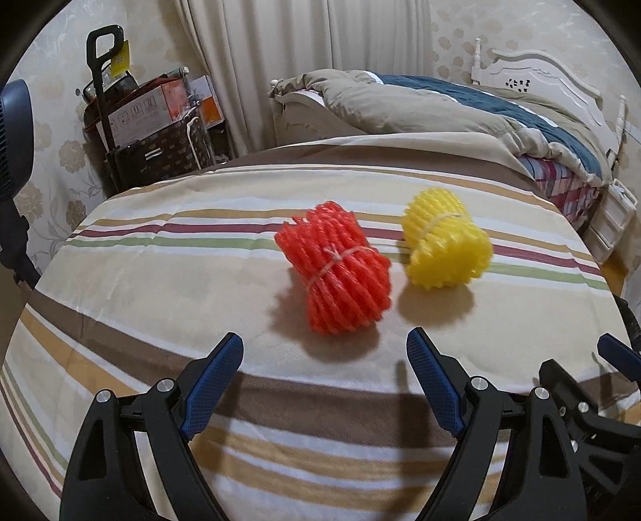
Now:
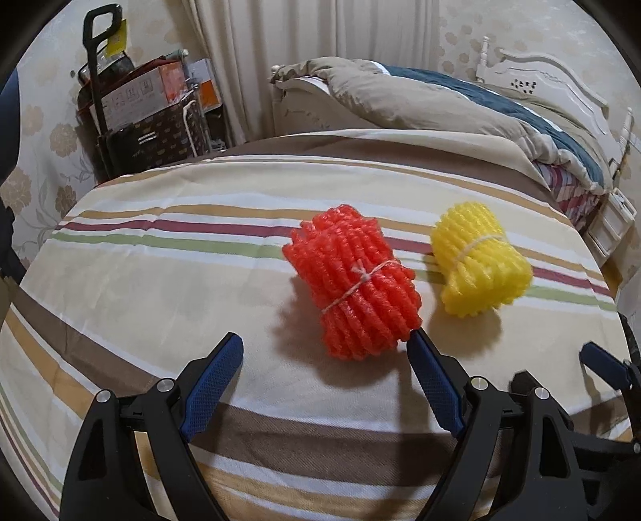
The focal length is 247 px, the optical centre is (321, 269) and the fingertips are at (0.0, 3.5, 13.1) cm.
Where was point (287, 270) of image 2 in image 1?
[277, 258]
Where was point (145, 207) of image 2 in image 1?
[155, 214]
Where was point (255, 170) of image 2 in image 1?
[251, 178]
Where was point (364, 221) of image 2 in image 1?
[340, 213]
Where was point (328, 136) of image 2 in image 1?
[317, 145]
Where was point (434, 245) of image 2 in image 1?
[404, 230]
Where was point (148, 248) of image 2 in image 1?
[158, 247]
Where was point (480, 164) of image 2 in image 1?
[460, 159]
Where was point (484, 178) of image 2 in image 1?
[464, 173]
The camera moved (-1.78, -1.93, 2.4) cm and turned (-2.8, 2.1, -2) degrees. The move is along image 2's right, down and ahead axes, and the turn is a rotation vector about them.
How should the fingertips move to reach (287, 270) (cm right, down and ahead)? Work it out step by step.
In image 1: (277, 258)
Lens distortion: small
With the camera's turn undone = (277, 258) rotated by (2.8, -2.1, 2) degrees = (268, 244)
Parallax in y = 244 - 270 = -26 px
Pixels from centre = 244 - 269 = -25 px
Depth = (focal length * move down - pixels from centre * move ahead) / parallax = (247 * (-1.93) - (-25) * 2.4) / (-26) = (-476.71 - (-60)) / (-26) = -416.71 / (-26) = 16.0 cm
Right of the camera = (x - centre x) * depth / focal length = (287 - 321) * 16.0 / 247 = -2.2 cm
Down from the camera = (y - centre y) * depth / focal length = (270 - 269) * 16.0 / 247 = 0.1 cm
From the fingertips = (right, down, depth) - fingertips = (-2.2, 0.1, 16.0) - (0.0, 3.5, 13.1) = (-2.2, -3.4, 2.9) cm
Between the fingers? no
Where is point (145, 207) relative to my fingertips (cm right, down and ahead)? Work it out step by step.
In image 1: (155, 214)
Lens distortion: significant, but it mostly cancels in the depth
With the camera's turn undone = (155, 214) rotated by (2.8, -2.1, 2) degrees = (142, 193)
Parallax in y = 193 - 207 = -14 px
Pixels from centre = 193 - 269 = -76 px
Depth = (focal length * move down - pixels from centre * move ahead) / parallax = (247 * (-1.93) - (-76) * 2.4) / (-14) = (-476.71 - (-182.4)) / (-14) = -294.31 / (-14) = 21.0 cm
Right of the camera ≈ -19.1 cm
Down from the camera ≈ -6.7 cm
From the fingertips = (right, down, depth) - fingertips = (-19.1, -6.7, 21.0) - (0.0, 3.5, 13.1) = (-19.1, -10.2, 7.9) cm
Between the fingers? no
